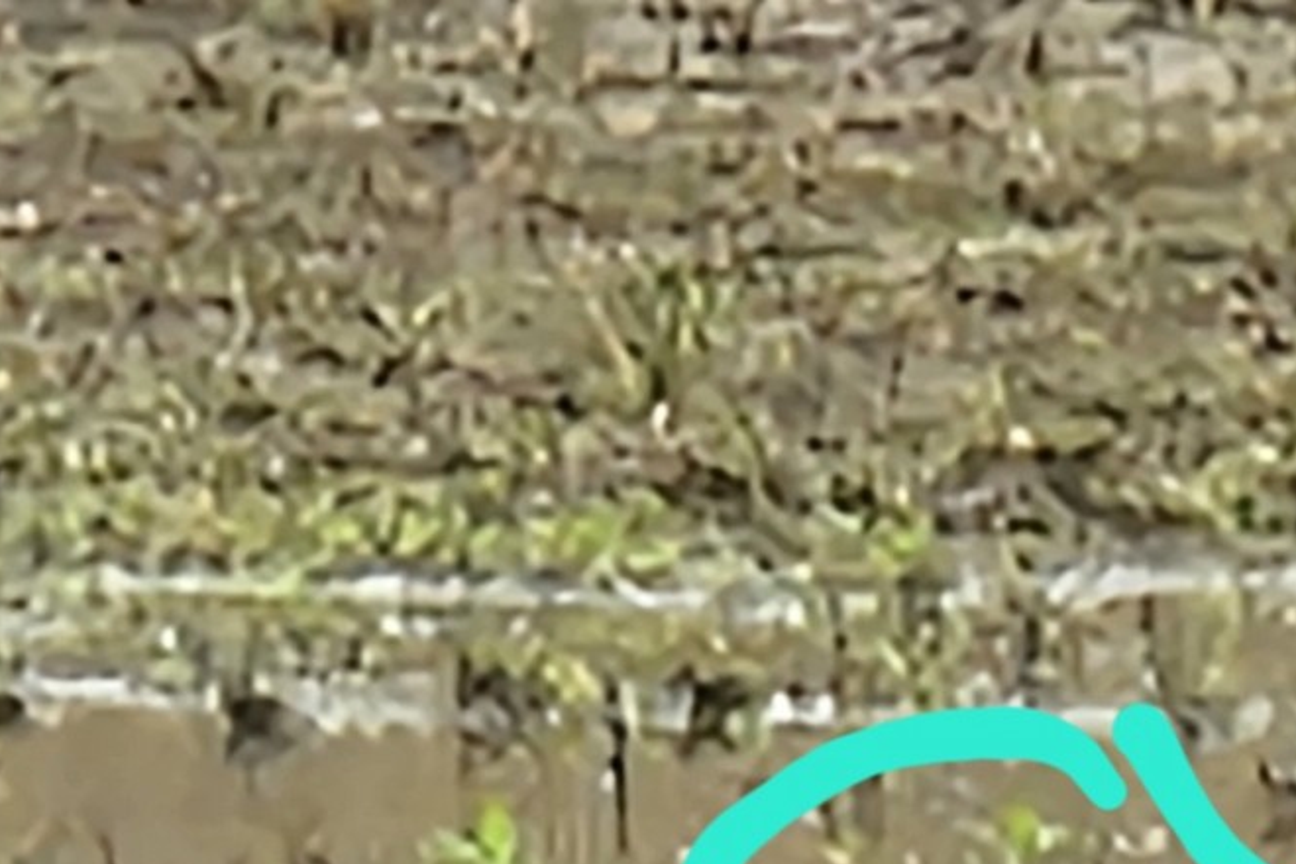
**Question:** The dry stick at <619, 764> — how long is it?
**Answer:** roughly 12 cm

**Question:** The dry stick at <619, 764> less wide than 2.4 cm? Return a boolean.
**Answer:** true

